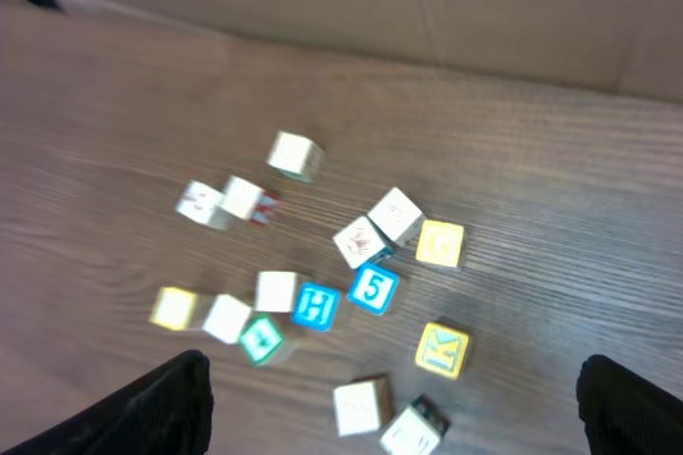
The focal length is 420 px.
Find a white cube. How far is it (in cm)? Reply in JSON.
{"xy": [397, 217], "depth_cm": 30.9}
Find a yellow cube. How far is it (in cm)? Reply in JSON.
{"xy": [442, 345], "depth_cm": 27.7}
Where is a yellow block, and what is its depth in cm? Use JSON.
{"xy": [172, 312], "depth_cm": 33.9}
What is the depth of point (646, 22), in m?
0.249
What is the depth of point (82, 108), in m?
0.476
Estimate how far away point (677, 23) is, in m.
0.241
